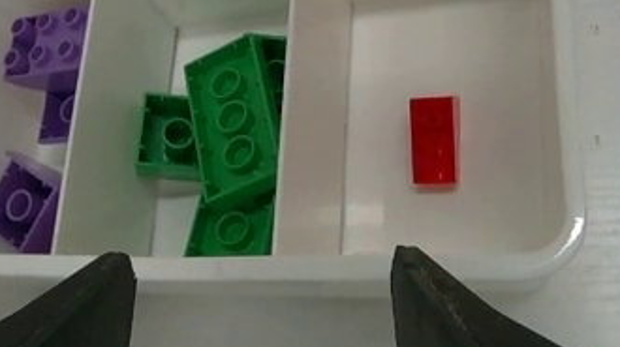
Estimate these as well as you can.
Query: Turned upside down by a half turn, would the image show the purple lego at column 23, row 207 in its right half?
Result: yes
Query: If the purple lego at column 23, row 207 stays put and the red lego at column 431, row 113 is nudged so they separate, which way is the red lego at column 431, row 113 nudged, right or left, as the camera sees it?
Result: right
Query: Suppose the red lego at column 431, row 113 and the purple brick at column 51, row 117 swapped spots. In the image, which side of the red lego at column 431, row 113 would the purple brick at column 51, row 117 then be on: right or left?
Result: right
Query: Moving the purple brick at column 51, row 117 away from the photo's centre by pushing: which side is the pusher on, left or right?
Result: right
